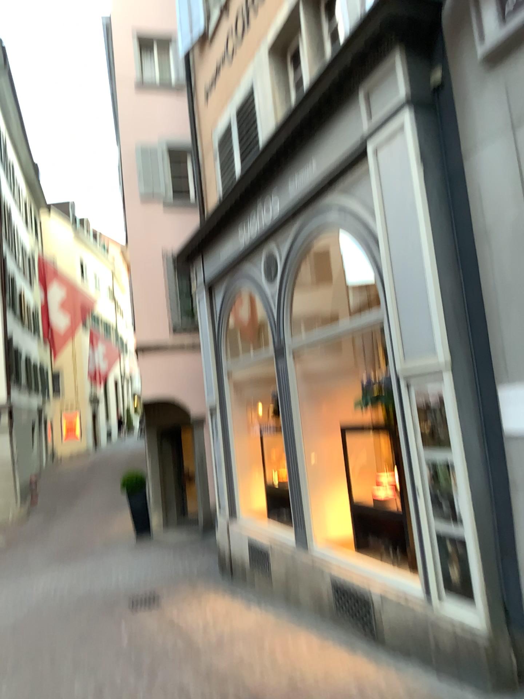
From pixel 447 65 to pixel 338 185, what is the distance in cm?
120

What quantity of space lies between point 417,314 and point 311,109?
1.96 metres

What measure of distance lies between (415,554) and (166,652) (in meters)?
2.21

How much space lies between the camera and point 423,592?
402cm

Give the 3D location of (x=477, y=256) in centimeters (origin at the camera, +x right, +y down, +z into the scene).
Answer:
(135, -53, 361)

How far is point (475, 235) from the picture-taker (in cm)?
362

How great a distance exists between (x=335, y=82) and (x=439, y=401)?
8.10 ft

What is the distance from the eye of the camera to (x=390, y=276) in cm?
409

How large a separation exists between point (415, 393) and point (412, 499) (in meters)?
0.72

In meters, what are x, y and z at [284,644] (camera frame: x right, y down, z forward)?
(0.18, 2.40, 4.59)

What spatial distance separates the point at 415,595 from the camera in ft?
13.6

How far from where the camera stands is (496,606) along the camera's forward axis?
11.3ft

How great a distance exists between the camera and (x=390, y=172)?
13.1 ft

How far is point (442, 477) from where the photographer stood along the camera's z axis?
148 inches

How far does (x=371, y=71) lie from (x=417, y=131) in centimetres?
69

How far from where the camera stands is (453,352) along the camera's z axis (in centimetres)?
361

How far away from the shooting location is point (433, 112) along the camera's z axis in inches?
150

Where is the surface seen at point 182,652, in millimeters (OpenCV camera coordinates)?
(-626, 2496, 4660)
